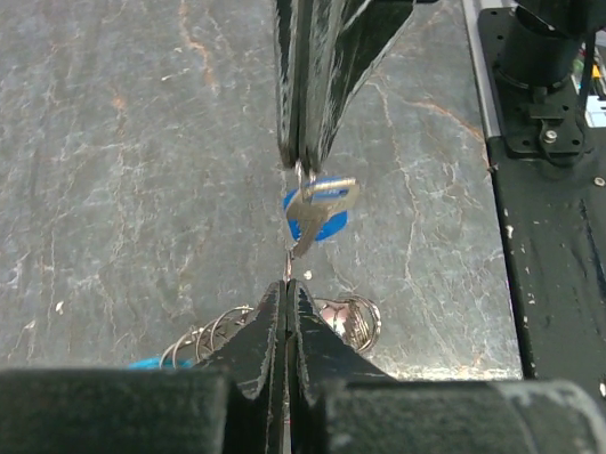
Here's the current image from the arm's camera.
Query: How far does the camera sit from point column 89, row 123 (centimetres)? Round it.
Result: It's 46 cm away.
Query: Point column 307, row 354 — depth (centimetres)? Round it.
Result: 9 cm from the camera.
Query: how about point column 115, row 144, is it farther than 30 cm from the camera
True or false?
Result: True
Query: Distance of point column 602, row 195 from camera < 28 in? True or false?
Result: True
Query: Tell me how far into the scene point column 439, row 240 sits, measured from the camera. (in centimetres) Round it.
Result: It's about 36 cm away.
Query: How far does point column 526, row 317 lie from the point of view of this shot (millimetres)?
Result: Looks like 316 mm.
